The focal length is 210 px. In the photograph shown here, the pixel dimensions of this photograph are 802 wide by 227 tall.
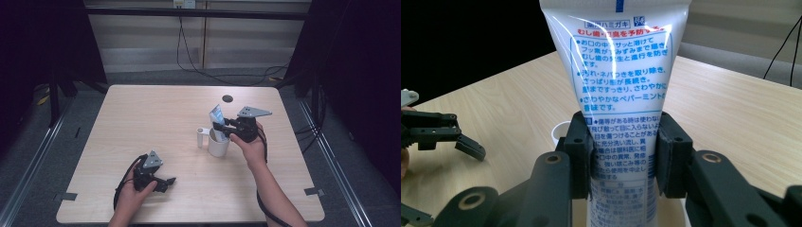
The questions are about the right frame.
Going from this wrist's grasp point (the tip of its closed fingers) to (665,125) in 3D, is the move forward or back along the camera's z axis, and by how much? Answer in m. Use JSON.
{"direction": "back", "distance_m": 0.023}

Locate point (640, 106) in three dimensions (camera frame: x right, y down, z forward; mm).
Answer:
(16, -3, 82)

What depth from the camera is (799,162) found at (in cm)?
21.3

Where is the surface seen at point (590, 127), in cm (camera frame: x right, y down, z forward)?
(-0.4, 0.6, 8.6)

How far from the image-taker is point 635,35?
0.259 ft

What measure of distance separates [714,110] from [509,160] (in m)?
0.296

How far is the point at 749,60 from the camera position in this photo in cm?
124.1

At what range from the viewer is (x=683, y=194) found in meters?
0.079

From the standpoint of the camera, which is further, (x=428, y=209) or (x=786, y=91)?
(x=786, y=91)

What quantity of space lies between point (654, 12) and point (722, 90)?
308mm

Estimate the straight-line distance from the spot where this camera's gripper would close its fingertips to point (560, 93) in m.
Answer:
0.294

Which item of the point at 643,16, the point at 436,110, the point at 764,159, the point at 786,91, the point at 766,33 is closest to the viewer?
the point at 643,16

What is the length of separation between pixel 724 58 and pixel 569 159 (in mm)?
1572

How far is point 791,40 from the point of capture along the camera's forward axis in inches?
41.39

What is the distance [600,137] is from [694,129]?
223 millimetres

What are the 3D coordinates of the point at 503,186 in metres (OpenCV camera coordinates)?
(-0.115, 0.086, 0.242)

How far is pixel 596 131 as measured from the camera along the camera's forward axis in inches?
3.37

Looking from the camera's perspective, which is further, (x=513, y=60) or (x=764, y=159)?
(x=513, y=60)

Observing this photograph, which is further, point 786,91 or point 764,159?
point 786,91

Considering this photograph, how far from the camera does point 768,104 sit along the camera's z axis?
11.39 inches

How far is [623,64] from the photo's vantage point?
8.0 cm

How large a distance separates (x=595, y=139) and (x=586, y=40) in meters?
0.040

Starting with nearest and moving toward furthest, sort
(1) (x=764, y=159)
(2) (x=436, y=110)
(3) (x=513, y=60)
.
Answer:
(1) (x=764, y=159)
(2) (x=436, y=110)
(3) (x=513, y=60)

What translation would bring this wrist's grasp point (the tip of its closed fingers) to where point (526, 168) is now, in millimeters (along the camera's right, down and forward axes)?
(-103, 60, 147)

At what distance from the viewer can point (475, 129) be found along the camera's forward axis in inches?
13.35

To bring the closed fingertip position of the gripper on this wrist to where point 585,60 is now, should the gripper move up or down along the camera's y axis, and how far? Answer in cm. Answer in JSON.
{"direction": "up", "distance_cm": 2.9}
